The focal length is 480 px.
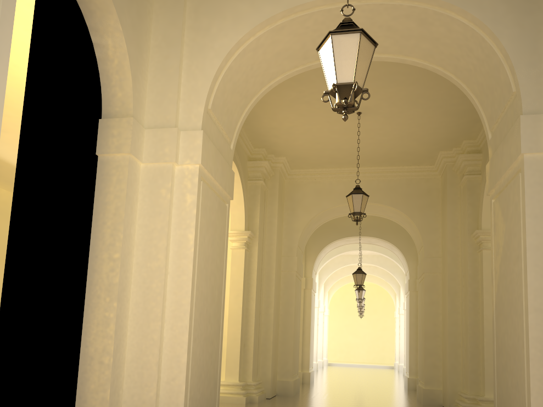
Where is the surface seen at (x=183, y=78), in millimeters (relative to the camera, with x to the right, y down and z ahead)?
(-1095, -1536, 6293)

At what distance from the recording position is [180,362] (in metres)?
5.27

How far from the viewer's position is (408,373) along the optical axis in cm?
1675

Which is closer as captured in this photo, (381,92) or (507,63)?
(507,63)

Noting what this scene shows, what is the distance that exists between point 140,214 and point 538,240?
173 inches

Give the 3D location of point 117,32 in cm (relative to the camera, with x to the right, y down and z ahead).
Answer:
(-171, -188, 570)

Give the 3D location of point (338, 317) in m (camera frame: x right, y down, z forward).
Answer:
(5.57, 9.46, 39.05)

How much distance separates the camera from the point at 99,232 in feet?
18.0

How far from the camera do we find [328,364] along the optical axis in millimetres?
33324

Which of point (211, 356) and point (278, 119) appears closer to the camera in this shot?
point (211, 356)

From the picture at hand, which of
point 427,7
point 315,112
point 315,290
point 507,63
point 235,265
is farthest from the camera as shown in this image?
point 315,290

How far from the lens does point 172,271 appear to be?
18.4 feet

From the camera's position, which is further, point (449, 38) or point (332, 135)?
point (332, 135)

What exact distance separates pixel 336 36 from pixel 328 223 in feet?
49.1

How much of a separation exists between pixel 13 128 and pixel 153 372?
1009 cm

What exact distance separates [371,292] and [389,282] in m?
9.32

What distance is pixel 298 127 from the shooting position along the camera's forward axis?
1190cm

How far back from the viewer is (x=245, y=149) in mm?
12707

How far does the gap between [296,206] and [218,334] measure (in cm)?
831

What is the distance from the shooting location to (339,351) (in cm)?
3824

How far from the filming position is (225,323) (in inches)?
475

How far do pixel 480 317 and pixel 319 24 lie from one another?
25.6 feet

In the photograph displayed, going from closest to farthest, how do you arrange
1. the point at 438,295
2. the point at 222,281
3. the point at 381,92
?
the point at 222,281
the point at 381,92
the point at 438,295
